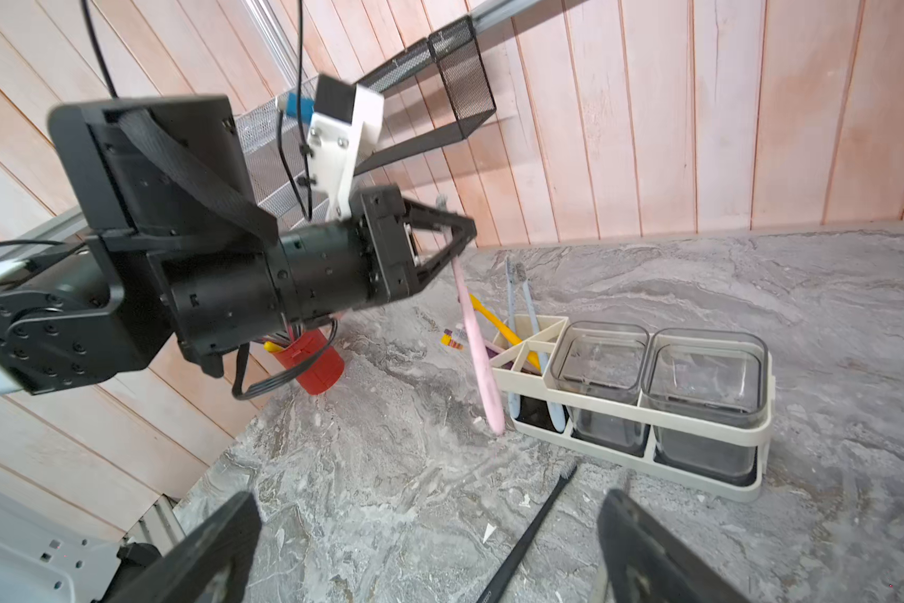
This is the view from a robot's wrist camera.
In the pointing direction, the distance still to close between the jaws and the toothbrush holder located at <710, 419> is 6 inches.
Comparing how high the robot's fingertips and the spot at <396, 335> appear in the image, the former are lower.
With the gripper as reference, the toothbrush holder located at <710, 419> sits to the right.
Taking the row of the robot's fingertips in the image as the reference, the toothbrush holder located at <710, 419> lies above it.
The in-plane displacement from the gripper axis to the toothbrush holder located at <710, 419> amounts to 8 inches right and 4 inches down.
